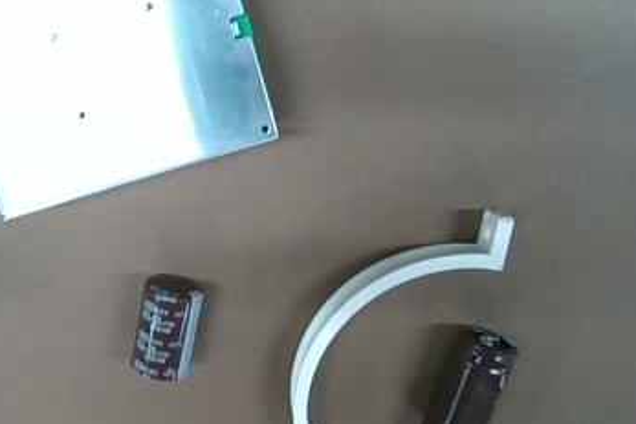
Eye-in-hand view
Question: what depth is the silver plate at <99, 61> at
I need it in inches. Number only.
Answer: 11.7

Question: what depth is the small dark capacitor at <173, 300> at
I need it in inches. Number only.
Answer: 13.4

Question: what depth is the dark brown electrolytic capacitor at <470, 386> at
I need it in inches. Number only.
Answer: 13.9

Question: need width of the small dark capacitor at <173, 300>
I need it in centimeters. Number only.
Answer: 2.9

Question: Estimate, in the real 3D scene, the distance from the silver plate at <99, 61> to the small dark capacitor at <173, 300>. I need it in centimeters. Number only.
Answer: 11.4

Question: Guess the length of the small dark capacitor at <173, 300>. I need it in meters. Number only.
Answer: 0.052

